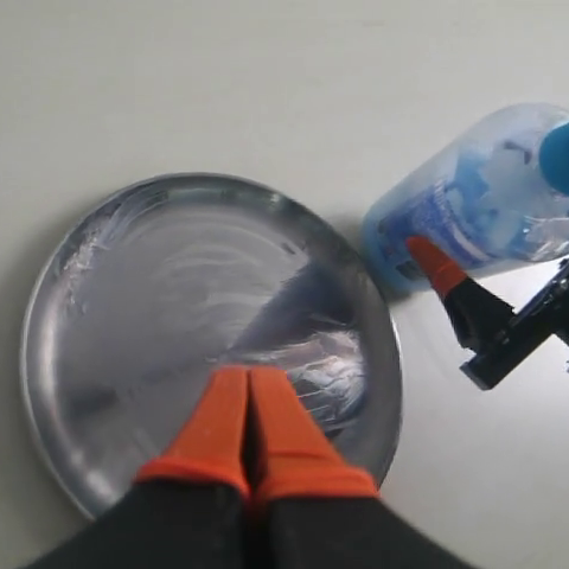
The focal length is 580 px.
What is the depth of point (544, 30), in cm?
71.7
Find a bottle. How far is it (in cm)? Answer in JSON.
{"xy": [518, 192], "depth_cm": 30.2}
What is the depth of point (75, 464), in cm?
31.9
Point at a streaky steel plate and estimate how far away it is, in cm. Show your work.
Location: (195, 273)
Opposite edges: (20, 360), (388, 313)
Apparent size = sqrt((388 - 20)^2 + (360 - 313)^2) = 371 px
Real size ≈ 25.7 cm
Distance = focal length * real size / apparent size = 580 * 25.7 / 371 = 40.2 cm
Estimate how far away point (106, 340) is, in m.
0.361
